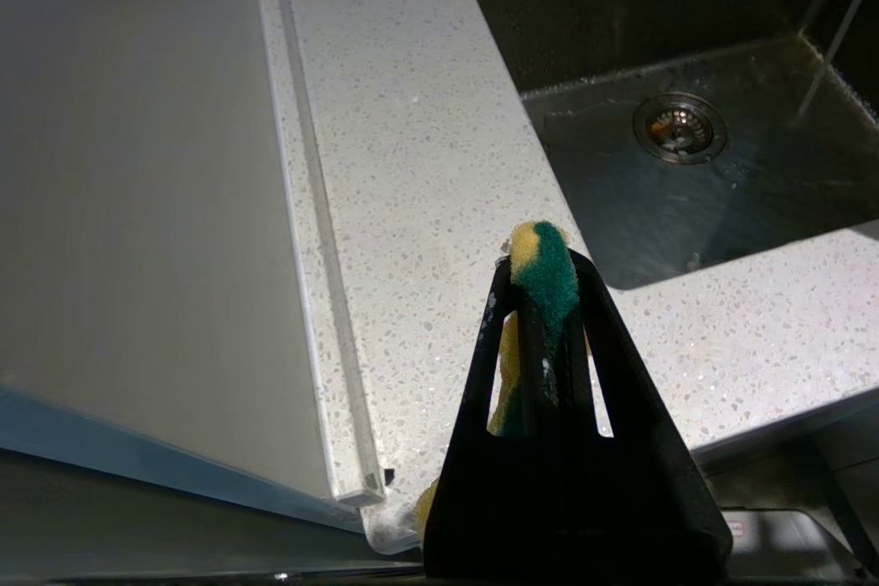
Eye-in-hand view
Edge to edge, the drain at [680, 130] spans 5 in.
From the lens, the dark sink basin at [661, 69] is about 29 in away.
